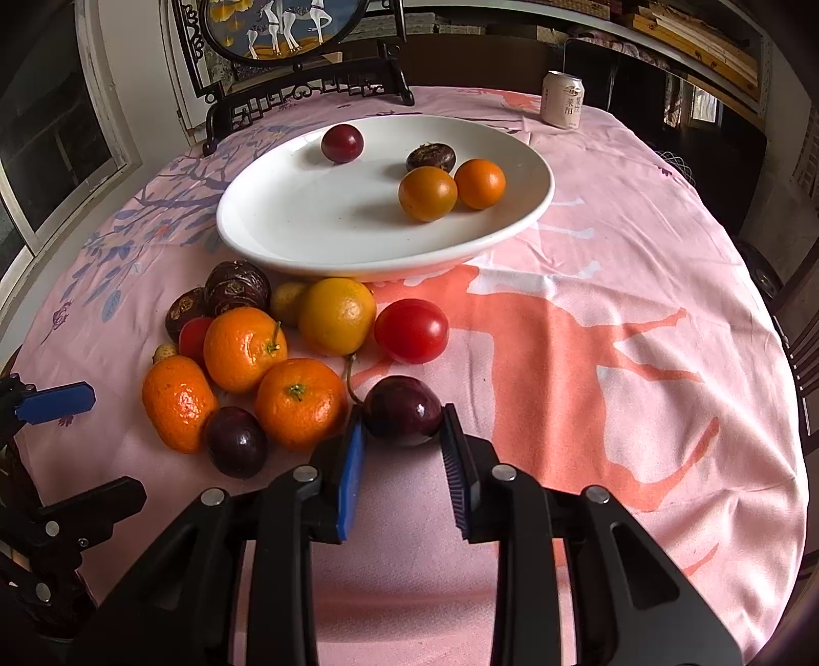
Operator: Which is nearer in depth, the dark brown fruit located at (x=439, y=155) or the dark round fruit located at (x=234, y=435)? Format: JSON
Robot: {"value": "dark round fruit"}
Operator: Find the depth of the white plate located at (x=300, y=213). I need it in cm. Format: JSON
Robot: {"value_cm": 22.2}
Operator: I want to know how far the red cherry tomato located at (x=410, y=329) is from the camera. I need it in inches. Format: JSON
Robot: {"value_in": 5.2}
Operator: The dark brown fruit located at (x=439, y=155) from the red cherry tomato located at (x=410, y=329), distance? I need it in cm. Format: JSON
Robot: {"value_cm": 16.5}
